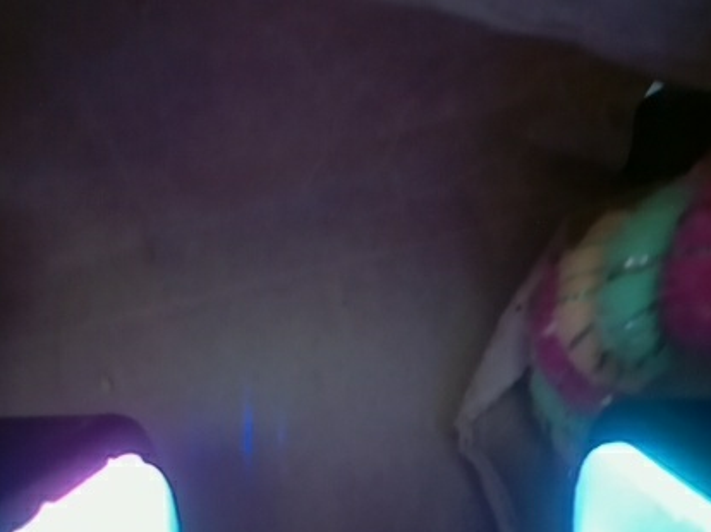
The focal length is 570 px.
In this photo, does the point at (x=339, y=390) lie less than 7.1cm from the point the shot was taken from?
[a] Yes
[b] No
b
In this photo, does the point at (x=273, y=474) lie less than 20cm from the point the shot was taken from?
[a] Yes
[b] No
a
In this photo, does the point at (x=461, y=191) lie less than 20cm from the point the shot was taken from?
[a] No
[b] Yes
b
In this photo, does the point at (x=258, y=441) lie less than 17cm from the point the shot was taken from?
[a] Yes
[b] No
a
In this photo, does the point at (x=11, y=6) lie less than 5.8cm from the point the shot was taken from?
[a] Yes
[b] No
b
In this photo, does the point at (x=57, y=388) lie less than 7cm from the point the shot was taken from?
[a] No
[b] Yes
a
